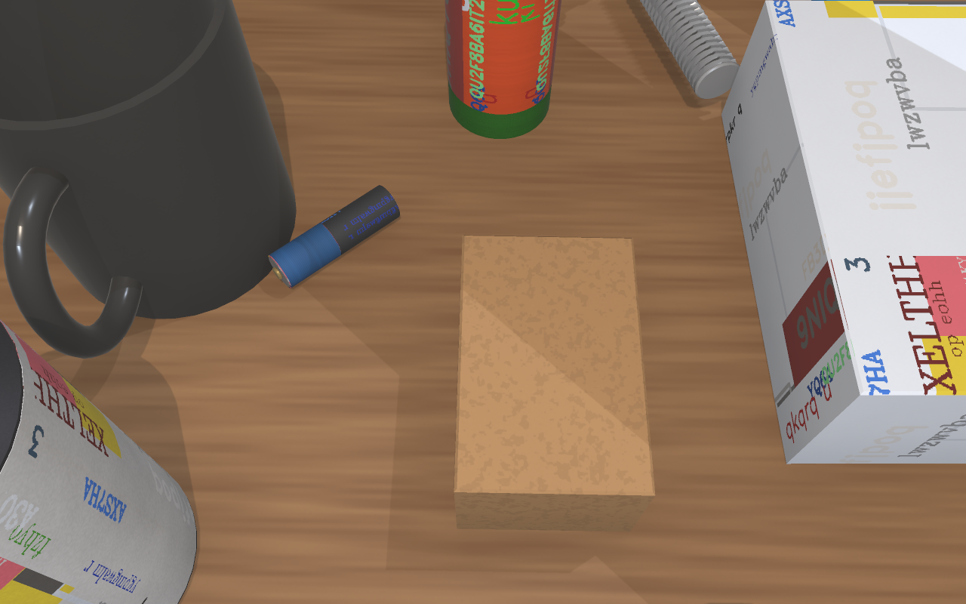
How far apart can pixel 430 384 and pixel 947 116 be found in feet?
0.630

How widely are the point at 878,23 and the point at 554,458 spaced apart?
193mm

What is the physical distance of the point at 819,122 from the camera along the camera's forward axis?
0.872 ft

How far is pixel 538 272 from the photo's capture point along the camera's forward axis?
0.259m

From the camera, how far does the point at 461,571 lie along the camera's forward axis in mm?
257

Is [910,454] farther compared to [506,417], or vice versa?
[910,454]

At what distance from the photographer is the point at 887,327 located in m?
0.230

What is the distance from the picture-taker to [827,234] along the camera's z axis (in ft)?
0.804

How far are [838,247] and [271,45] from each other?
0.826 ft

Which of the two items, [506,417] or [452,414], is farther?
[452,414]

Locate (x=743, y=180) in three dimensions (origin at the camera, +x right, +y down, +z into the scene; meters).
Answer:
(0.100, -0.047, 0.317)

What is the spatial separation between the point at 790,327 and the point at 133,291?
0.217 meters

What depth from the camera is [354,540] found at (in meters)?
0.261

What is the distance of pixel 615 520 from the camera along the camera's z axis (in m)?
0.250

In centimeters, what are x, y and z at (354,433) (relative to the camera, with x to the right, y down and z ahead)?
(-4.3, 4.4, 27.8)

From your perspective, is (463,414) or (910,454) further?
(910,454)

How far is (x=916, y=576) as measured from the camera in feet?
0.844
